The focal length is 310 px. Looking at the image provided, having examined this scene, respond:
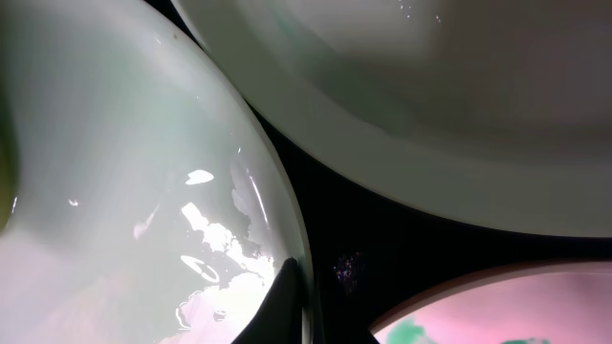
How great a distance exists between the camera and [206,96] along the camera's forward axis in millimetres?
86

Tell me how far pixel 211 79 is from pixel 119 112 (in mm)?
35

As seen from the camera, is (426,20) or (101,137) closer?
(426,20)

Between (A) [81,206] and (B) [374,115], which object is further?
(A) [81,206]

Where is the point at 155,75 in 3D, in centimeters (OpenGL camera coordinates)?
(-4.2, 2.7, -8.8)

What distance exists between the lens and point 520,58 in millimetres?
78

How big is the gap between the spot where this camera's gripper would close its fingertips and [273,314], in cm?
2.8

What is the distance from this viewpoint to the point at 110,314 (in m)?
0.12

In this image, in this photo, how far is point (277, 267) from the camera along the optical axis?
99mm

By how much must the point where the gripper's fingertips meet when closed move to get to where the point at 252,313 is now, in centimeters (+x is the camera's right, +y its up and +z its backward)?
(-1.7, -1.5, -1.3)

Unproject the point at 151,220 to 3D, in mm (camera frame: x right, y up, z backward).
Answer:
(-53, -17, -108)

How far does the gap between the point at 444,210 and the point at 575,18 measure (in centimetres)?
5.6

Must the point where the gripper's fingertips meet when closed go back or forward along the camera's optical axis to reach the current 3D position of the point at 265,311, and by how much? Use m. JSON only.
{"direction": "back", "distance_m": 0.026}

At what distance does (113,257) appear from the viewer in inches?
4.57

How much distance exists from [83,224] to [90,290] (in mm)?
31

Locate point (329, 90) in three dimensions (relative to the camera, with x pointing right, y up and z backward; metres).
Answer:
(0.007, 0.022, -0.086)

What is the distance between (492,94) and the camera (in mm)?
82

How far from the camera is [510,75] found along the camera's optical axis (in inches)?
3.14

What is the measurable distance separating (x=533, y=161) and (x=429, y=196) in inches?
1.16

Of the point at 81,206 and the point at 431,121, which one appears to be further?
the point at 81,206

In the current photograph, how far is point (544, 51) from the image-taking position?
7.7 cm

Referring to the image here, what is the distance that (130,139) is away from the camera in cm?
9.8

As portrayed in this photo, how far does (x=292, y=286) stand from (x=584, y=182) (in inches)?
3.15

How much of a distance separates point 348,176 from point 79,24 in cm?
8.7

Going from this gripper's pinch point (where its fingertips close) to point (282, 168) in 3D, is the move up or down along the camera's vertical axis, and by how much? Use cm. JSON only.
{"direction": "up", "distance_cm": 3.5}
